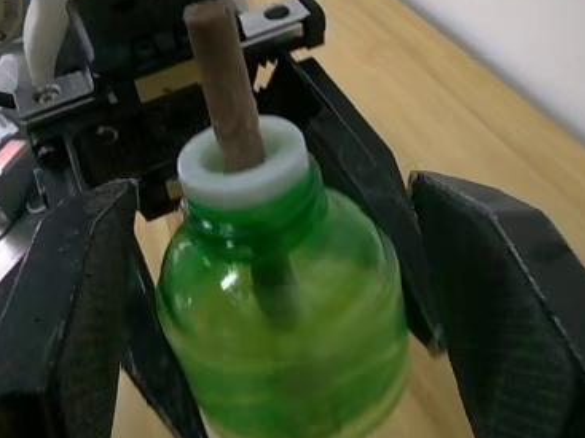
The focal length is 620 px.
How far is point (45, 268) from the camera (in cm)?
7.3
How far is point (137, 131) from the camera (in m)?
0.153
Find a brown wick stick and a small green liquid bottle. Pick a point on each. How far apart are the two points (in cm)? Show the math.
Brown wick stick: pixel (211, 21), depth ≈ 9.0 cm
Small green liquid bottle: pixel (281, 303), depth ≈ 9.7 cm
Offset in the image plane ≈ 4.4 cm
Depth offset = 9.7 - 9.0 = 0.7 cm
Straight-line distance = sqrt(offset in the image plane^2 + depth offset^2) = sqrt(4.4^2 + 0.7^2) = 4.5 cm
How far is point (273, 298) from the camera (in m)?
0.097
